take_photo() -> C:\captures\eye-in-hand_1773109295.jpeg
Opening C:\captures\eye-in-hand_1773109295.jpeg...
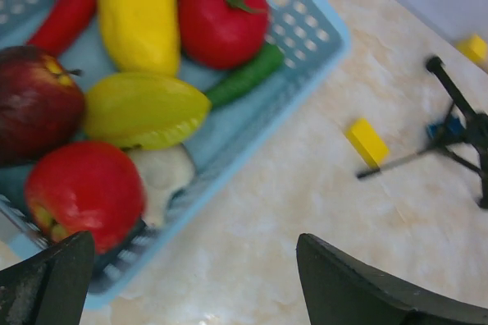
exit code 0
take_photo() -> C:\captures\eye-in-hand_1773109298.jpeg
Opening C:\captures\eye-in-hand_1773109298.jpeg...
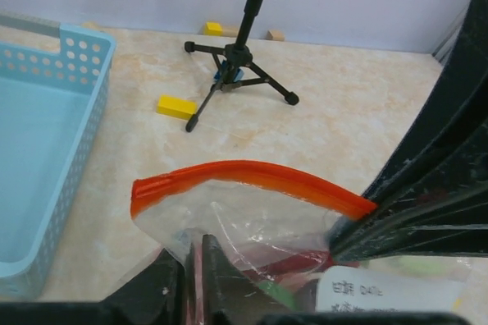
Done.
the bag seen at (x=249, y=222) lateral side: right
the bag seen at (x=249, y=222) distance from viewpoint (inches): 6
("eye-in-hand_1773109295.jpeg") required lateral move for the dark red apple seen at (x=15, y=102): left
